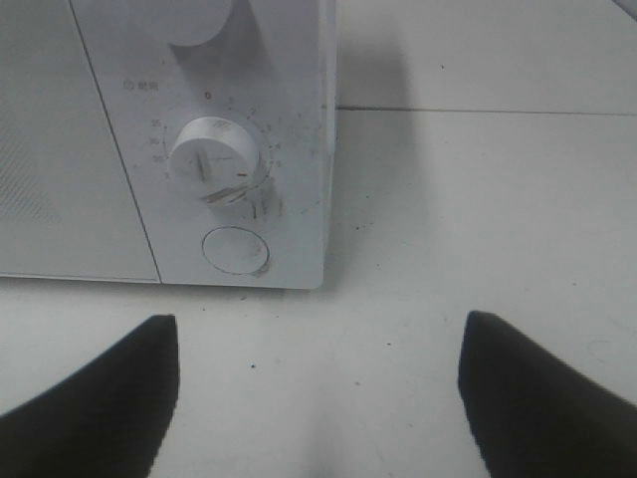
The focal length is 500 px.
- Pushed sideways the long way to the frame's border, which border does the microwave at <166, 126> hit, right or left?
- Right.
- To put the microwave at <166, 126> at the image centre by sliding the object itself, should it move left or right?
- Right.
